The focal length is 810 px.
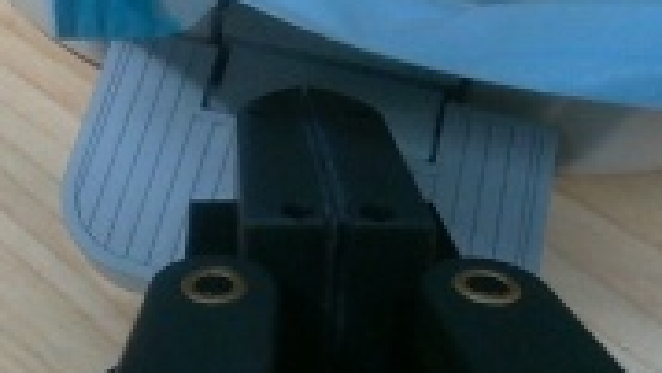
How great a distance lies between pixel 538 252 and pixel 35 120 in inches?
3.22

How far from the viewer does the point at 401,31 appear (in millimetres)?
72

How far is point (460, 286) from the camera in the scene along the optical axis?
0.250 feet

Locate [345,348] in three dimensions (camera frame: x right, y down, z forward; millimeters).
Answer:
(1, 16, 80)

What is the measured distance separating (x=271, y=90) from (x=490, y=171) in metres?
0.029

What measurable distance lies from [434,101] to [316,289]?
36 millimetres

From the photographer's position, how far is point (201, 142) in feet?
0.330

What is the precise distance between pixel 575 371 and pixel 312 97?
4.6cm

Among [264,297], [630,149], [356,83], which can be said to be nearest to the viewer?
[264,297]

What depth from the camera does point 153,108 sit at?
11.5 centimetres

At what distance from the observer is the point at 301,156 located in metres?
0.087

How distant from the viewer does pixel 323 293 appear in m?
0.078

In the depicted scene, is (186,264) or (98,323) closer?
(186,264)

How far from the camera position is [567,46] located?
0.230 feet

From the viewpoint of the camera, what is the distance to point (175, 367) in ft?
0.202

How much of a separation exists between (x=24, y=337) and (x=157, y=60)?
0.149 ft

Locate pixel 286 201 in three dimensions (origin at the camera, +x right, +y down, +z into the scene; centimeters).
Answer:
(-0.5, 0.1, 8.0)

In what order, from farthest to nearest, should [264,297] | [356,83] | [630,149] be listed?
[630,149] → [356,83] → [264,297]

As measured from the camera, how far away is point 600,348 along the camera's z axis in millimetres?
68

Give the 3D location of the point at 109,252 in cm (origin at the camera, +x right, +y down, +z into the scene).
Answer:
(-3.0, 0.9, 10.6)

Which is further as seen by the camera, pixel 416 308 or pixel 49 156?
pixel 49 156
